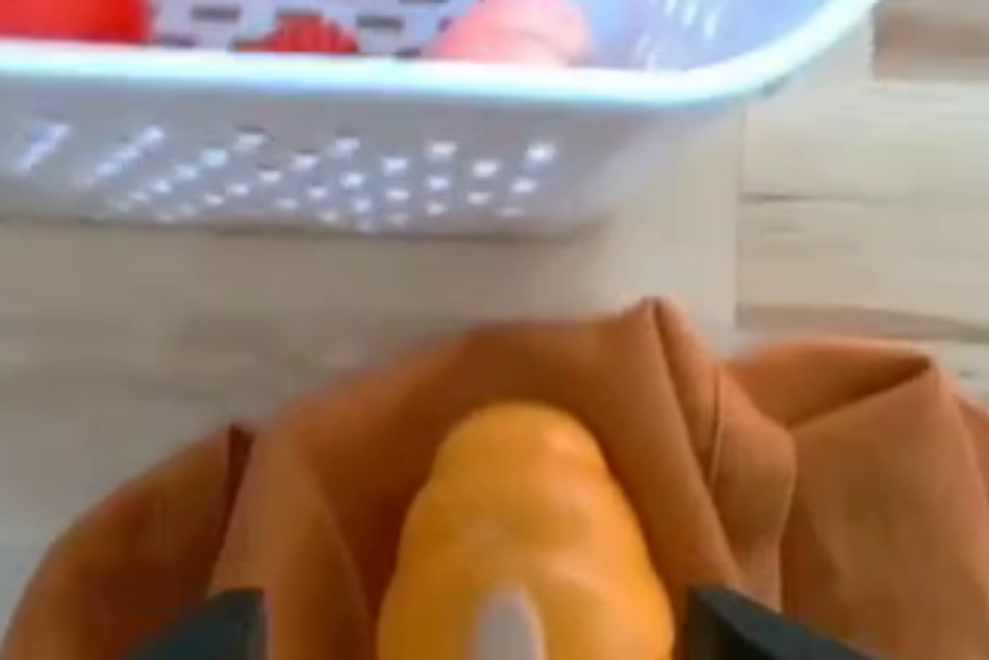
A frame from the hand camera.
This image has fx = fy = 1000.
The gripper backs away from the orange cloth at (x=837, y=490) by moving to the left.
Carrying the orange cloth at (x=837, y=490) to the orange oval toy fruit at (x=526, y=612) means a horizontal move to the left in the frame.
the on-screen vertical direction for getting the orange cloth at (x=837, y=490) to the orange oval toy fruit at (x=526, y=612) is down
